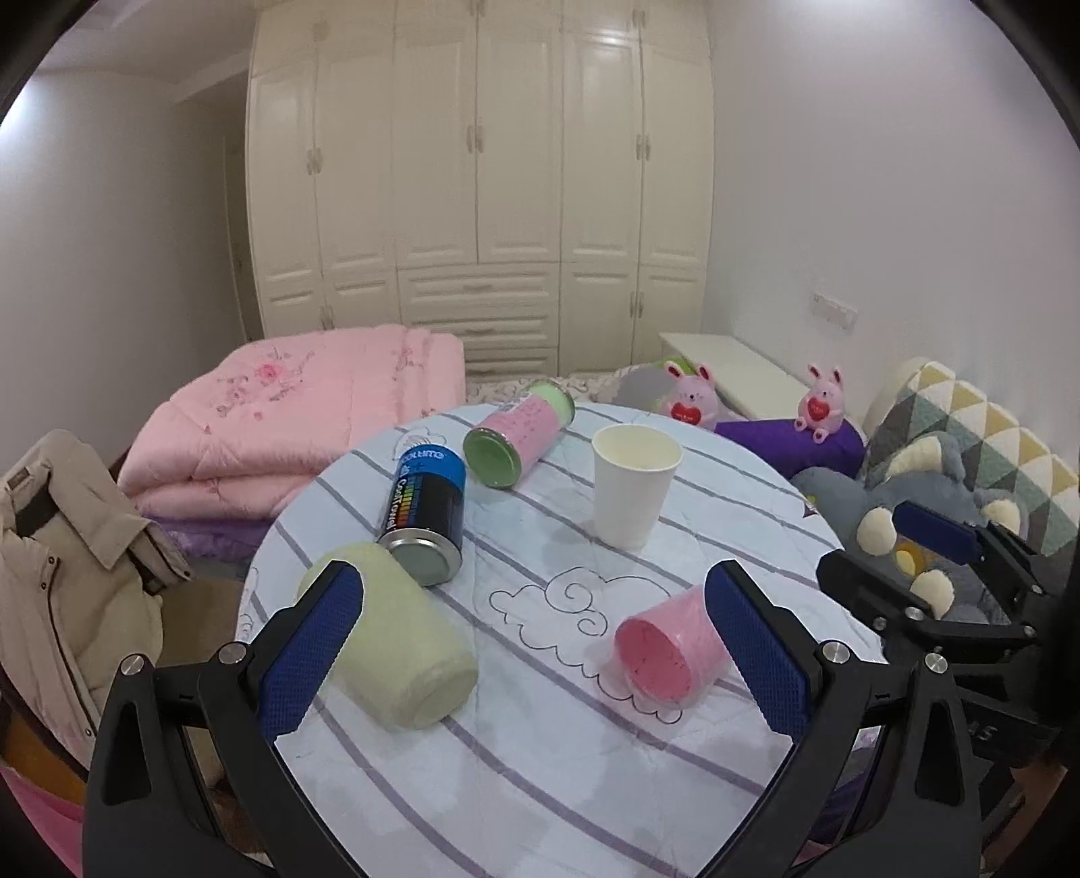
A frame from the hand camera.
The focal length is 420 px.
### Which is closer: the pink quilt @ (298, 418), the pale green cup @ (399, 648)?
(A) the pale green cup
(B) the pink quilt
A

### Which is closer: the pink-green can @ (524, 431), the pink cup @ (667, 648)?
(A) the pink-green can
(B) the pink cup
B

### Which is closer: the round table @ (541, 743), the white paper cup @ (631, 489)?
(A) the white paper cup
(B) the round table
B

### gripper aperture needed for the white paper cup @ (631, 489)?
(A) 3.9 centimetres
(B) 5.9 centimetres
B

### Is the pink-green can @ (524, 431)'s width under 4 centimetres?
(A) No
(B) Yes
A

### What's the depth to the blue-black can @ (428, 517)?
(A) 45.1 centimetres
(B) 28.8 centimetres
B

